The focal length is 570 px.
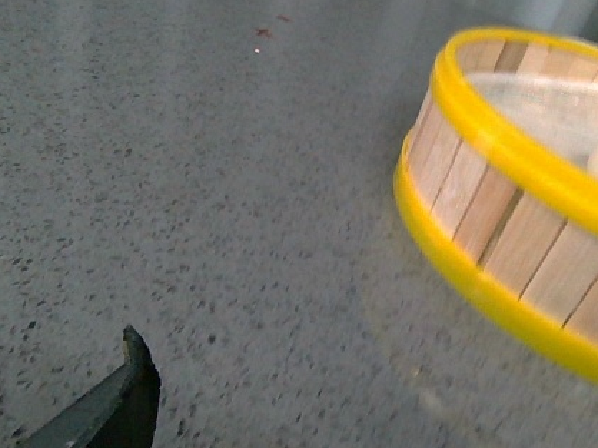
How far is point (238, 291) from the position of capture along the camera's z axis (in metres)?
0.199

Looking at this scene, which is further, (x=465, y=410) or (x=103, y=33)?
(x=103, y=33)

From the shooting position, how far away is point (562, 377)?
0.639 feet

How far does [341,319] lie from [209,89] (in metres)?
0.188

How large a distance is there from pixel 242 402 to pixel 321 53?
1.075ft

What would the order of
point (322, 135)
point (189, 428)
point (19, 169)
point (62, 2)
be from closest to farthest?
point (189, 428)
point (19, 169)
point (322, 135)
point (62, 2)

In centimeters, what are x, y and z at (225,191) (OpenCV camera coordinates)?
(-3.1, -1.4, 25.0)

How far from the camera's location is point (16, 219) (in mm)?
208

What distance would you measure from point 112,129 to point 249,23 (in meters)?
0.218

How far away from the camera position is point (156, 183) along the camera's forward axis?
0.244 meters

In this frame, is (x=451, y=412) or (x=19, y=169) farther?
(x=19, y=169)

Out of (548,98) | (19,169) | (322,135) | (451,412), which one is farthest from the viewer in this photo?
(548,98)

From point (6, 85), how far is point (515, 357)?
26.5cm

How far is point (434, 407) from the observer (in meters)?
0.172

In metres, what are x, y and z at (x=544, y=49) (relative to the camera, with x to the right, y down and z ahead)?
(0.144, -0.102, 0.329)

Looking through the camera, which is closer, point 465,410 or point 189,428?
point 189,428

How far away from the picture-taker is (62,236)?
205 mm

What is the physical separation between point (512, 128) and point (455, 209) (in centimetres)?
3.9

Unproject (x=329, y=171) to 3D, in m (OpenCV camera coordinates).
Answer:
(0.016, -0.026, 0.284)

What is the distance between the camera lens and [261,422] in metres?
0.157

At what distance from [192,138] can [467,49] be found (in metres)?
0.145

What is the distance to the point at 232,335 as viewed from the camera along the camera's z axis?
181mm

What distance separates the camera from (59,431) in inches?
3.06
